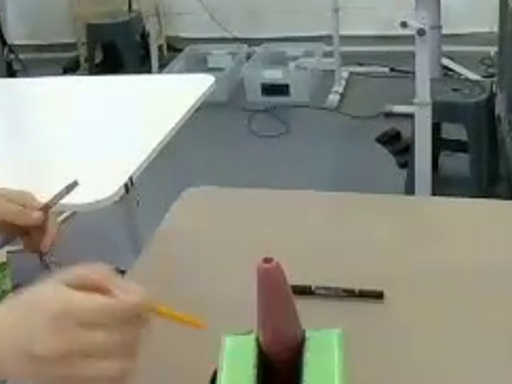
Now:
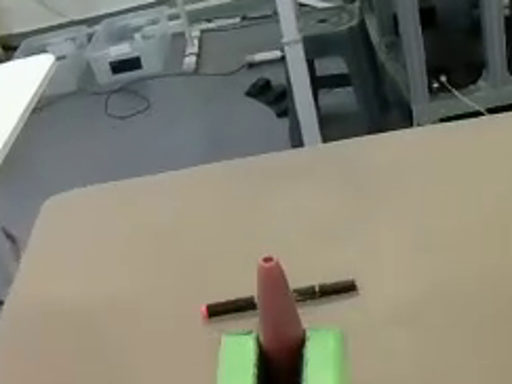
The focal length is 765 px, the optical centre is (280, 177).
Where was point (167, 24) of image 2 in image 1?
[320, 60]
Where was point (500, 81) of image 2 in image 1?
out of view
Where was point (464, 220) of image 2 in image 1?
[475, 271]
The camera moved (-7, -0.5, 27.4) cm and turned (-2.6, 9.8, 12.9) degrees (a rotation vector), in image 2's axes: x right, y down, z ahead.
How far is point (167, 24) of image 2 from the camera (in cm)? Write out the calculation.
Same point in image 1: (320, 60)
Lens distortion: small
Without the rotation = (320, 60) rotated by (2.6, -9.8, -12.9) degrees = (158, 32)
Shift in x = 158 - 167 = -9 px, too small to triangulate
Depth ~ 372.6 cm
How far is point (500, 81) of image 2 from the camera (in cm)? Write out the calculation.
Same point in image 1: out of view, so can't triangulate
Depth ~ 240.2 cm
